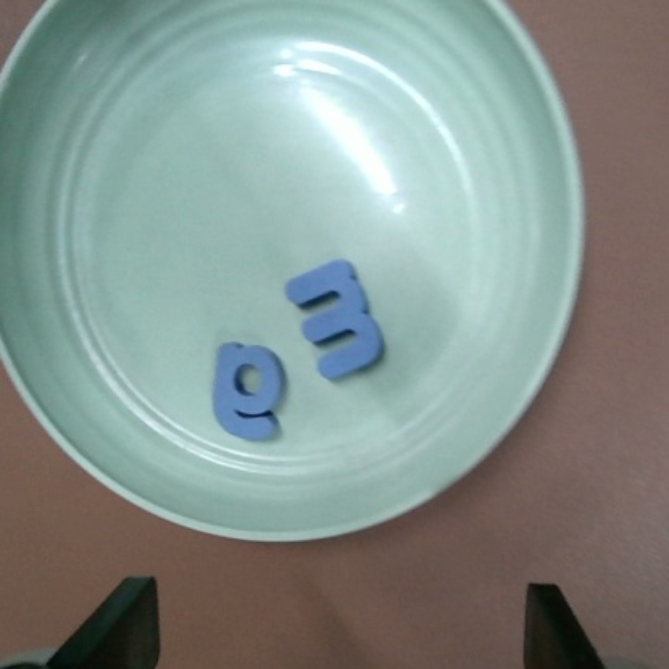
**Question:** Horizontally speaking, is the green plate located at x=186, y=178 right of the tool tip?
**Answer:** nope

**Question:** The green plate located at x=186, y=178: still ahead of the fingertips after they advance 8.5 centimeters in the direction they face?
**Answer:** nope

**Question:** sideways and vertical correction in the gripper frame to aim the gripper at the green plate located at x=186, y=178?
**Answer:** 5.9 centimeters to the left, 12.7 centimeters up

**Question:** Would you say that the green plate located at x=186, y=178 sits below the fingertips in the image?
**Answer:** nope

